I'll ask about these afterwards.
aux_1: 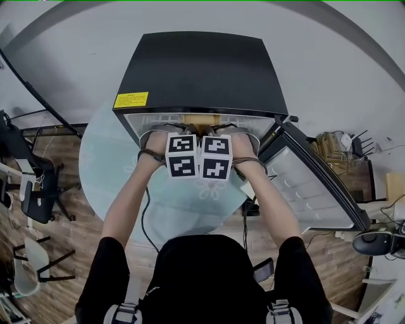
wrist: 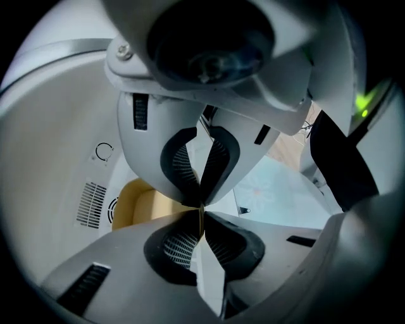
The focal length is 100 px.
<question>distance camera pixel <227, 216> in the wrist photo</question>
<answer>0.075 meters</answer>
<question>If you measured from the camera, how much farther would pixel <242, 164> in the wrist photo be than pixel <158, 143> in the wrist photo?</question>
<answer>0.024 meters</answer>
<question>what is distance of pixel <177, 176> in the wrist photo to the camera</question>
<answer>0.088 meters</answer>
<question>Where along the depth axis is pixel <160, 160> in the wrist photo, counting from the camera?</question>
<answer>0.070 meters</answer>
